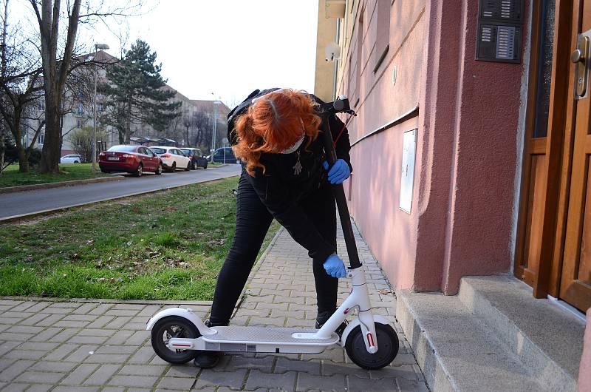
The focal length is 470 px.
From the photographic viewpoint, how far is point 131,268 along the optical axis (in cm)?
511

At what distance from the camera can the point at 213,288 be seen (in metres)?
4.27

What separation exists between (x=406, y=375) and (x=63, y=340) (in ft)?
7.33

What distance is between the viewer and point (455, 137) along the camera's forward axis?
123 inches

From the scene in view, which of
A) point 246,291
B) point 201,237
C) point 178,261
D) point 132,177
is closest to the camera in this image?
point 246,291

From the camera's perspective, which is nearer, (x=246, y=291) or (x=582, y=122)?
(x=582, y=122)

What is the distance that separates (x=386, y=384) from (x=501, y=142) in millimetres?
1711

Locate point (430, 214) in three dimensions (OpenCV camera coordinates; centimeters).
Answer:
(93, 13, 323)

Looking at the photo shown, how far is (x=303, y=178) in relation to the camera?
8.59 feet

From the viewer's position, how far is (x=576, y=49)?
90.0 inches

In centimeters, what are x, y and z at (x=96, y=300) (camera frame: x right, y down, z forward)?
(-168, 88, 394)

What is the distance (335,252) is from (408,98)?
1.79m

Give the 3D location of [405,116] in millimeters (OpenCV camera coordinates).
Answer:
(913, -661, 3881)

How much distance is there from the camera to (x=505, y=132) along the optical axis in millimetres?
3074

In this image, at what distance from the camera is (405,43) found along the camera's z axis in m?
4.11

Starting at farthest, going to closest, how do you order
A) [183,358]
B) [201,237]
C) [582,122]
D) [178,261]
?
[201,237], [178,261], [183,358], [582,122]

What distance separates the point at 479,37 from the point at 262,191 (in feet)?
5.80

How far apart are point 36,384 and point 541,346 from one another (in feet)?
8.42

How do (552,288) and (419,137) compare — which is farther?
(419,137)

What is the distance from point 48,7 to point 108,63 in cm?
291

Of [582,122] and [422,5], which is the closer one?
[582,122]

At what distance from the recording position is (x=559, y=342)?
6.82ft

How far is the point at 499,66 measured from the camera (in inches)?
120
